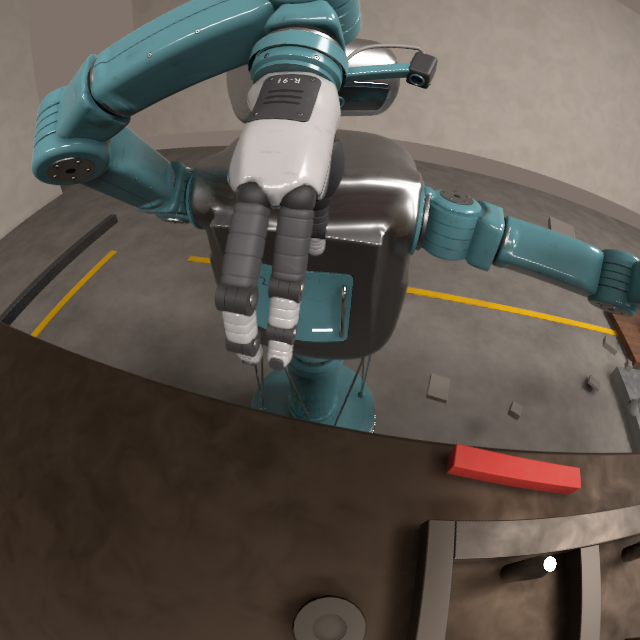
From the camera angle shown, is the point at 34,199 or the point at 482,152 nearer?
the point at 34,199

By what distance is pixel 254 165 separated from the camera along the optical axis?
139 millimetres

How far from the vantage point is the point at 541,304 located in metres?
2.019

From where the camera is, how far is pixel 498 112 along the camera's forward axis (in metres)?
4.452

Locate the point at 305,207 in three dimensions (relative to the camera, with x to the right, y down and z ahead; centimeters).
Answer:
(-0.7, -5.1, 14.3)

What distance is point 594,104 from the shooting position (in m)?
3.601

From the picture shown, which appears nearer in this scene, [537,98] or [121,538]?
[121,538]

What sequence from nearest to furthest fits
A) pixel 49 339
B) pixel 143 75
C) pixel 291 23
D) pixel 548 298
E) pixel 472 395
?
pixel 291 23 < pixel 143 75 < pixel 472 395 < pixel 49 339 < pixel 548 298

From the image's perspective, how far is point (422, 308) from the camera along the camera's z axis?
6.355 ft

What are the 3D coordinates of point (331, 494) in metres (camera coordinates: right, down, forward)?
(0.015, 0.223, 0.377)

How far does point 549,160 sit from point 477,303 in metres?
5.281

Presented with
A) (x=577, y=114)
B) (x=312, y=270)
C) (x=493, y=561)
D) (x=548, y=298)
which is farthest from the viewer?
(x=577, y=114)

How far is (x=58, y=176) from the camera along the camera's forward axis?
0.247 m

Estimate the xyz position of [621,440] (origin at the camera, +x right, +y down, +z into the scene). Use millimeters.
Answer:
(1708, 683, 1202)

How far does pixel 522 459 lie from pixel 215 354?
1.512 m

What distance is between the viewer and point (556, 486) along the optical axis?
0.338 metres

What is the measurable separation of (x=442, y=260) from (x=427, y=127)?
4.211m

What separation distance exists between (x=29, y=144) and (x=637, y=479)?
5890 millimetres

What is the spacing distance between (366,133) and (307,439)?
1.648ft

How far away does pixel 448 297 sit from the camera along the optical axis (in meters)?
2.011

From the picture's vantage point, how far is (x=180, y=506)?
35.0 cm

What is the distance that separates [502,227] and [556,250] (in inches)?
3.70

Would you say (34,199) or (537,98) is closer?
(34,199)
